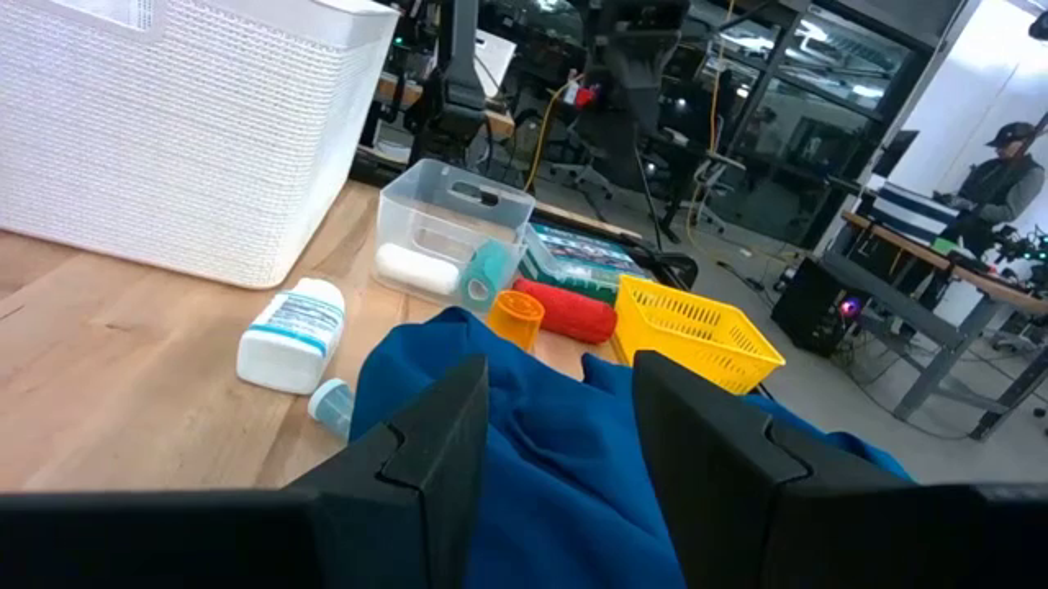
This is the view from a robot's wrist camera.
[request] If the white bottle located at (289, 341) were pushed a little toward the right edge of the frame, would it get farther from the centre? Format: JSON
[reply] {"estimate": "no"}
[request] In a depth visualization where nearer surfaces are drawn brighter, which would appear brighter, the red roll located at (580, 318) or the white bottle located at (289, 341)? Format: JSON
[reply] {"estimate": "the white bottle"}
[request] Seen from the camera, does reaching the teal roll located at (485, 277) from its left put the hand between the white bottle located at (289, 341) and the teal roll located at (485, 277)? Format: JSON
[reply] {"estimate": "yes"}
